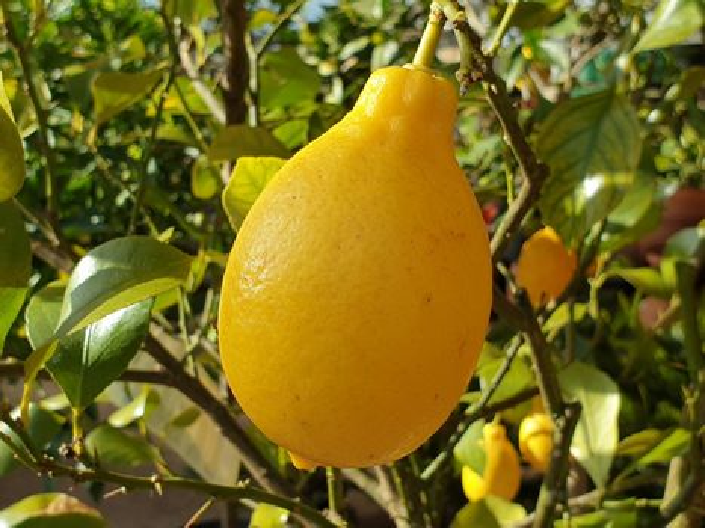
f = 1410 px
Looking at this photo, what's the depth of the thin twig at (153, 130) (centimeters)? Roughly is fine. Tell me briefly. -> 60 cm, roughly.
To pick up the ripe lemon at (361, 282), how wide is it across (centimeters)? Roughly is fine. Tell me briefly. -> About 7 cm across.
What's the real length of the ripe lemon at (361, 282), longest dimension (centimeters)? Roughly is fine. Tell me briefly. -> It's about 10 cm long.
